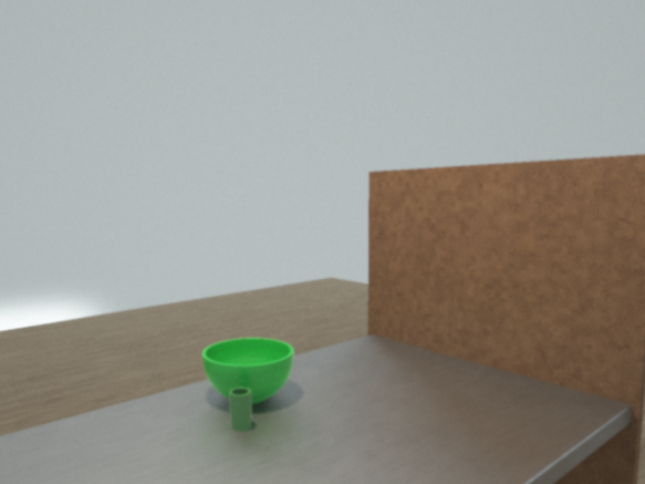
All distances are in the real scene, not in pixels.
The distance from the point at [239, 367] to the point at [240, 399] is 2.3 inches.
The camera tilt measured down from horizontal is 5 deg.
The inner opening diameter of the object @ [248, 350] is 5.6 inches.
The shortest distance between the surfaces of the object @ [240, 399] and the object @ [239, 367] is 0.8 inches.
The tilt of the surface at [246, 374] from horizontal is 86 deg.
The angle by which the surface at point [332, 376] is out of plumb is 90 deg.
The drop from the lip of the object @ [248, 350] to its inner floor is 3.0 inches.
